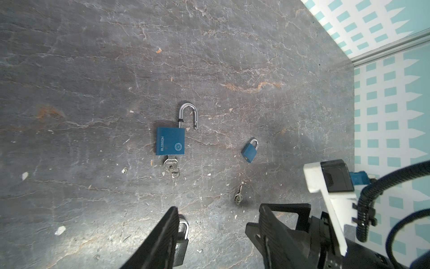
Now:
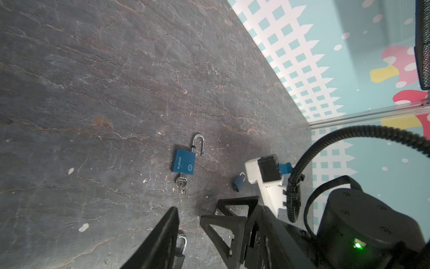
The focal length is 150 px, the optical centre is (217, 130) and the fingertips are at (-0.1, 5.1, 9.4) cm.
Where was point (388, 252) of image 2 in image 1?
out of view
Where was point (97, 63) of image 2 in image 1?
[17, 34]
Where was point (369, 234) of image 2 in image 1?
out of view
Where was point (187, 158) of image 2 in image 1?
[173, 136]
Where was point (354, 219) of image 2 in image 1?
out of view
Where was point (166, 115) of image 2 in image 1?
[137, 86]
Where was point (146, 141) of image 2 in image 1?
[115, 125]
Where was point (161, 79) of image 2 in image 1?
[119, 39]
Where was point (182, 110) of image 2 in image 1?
[158, 75]
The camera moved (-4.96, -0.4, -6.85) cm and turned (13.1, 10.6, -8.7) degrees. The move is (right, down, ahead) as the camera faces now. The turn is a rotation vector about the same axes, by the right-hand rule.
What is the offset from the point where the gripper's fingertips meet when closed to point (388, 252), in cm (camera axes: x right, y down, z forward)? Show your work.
In image 1: out of view, so can't triangulate
Estimated depth ≈ 11.7 cm
Right of the camera ≈ 13.3 cm
Down from the camera ≈ 9.0 cm
Offset = (right, down, depth) − fingertips = (13.3, 9.0, 11.7) − (-0.1, 5.1, 9.4) = (13.4, 3.9, 2.3) cm
Between the fingers? no
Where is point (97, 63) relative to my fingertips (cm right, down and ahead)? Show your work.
In image 1: (17, 34)
Lens distortion: small
With the camera's turn undone = (17, 34) rotated by (-13.1, -10.6, 8.7) degrees = (-21, 23)
Parallax in x = -21 − 97 = -118 px
Pixels from centre = -21 − 217 = -238 px
Depth = (focal length × move right − pixels from centre × move ahead) ÷ parallax = (150 × (-4.96) − (-238) × (-6.85)) ÷ (-118) = (-744 − 1630.3) ÷ (-118) = -2374.3 ÷ (-118) = 20.1 cm
Right of the camera ≈ -16.2 cm
Down from the camera ≈ -8.3 cm
Offset = (right, down, depth) − fingertips = (-16.2, -8.3, 20.1) − (-0.1, 5.1, 9.4) = (-16.1, -13.4, 10.7) cm
Between the fingers? no
